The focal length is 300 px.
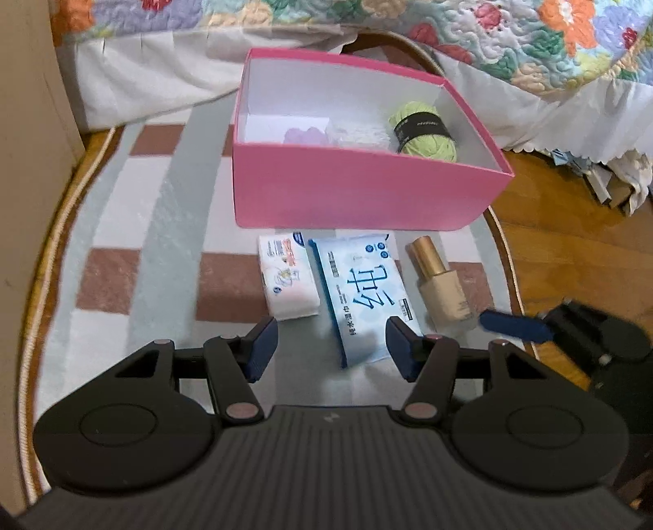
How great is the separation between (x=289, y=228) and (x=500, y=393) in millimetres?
266

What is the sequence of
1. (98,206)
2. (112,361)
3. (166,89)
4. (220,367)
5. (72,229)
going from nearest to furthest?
1. (220,367)
2. (112,361)
3. (72,229)
4. (98,206)
5. (166,89)

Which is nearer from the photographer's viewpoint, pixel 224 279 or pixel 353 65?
pixel 224 279

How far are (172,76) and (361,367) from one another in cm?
43.4

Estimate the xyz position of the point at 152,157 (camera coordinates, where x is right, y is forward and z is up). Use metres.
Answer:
(-0.218, 0.318, 0.117)

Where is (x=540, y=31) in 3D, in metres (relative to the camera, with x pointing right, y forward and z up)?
(0.296, 0.260, 0.310)

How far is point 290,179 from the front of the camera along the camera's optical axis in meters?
0.245

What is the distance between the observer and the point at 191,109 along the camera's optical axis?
1.235 ft

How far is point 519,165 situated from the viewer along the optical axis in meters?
0.523

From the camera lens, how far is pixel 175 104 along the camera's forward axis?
1.174 feet

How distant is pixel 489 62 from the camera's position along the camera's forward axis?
13.36 inches

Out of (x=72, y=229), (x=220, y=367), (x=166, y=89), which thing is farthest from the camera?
(x=166, y=89)

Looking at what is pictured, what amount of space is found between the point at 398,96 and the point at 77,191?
1.466 feet

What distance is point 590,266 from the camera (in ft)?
1.411

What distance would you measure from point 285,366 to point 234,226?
0.145 m

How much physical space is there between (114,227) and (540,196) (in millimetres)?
680

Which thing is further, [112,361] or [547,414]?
[112,361]

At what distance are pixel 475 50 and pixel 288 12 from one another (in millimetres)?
275

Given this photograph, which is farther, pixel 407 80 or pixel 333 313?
pixel 407 80

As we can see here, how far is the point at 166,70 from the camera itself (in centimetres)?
32.3

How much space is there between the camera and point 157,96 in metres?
0.336

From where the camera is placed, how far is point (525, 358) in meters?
0.074

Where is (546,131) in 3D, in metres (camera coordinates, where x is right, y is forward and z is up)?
(0.467, 0.495, 0.258)
